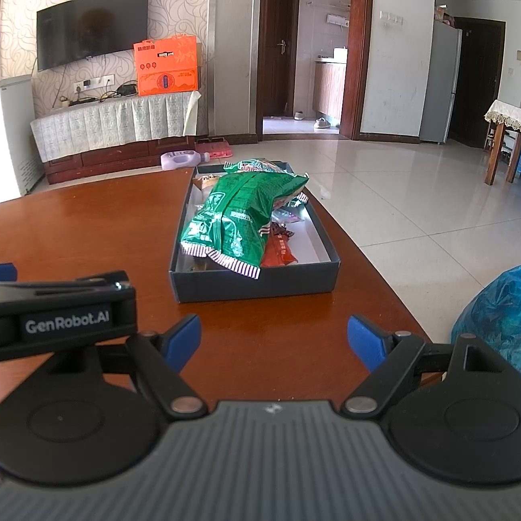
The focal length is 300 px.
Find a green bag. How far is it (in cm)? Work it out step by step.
Pixel: (229, 230)
Opposite edges: (216, 262), (262, 171)
Apparent span = √((262 - 216)² + (262 - 171)²) = 102 px
True span ≈ 10.0 cm
Depth = focal length × true span / apparent span = 300 × 10.0 / 102 = 29.4 cm
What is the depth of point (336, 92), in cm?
306.7
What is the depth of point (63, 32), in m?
1.34
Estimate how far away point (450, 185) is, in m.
1.97
